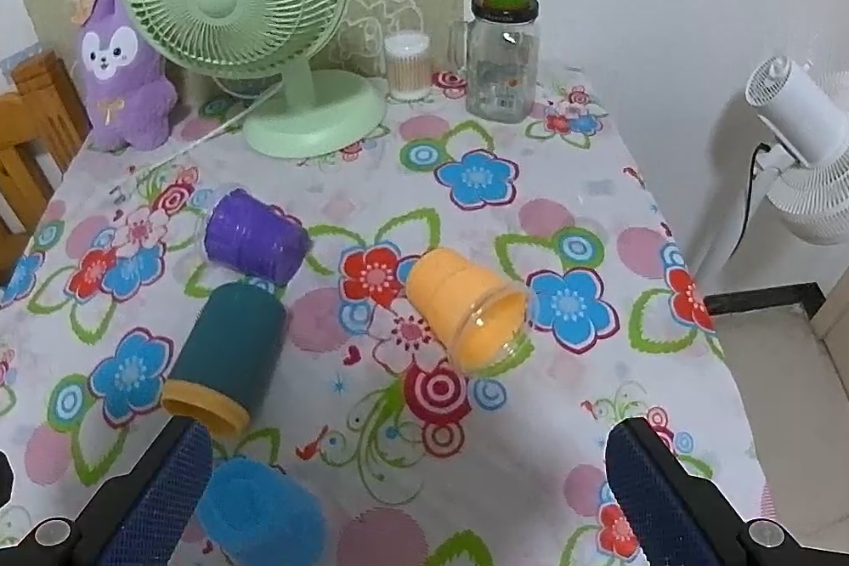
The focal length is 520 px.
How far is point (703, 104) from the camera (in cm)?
72.9
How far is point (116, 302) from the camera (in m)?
0.453
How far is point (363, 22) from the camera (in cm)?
62.1
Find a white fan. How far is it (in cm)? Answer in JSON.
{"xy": [844, 163], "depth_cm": 52.3}
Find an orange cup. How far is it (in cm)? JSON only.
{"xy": [471, 308], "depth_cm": 34.3}
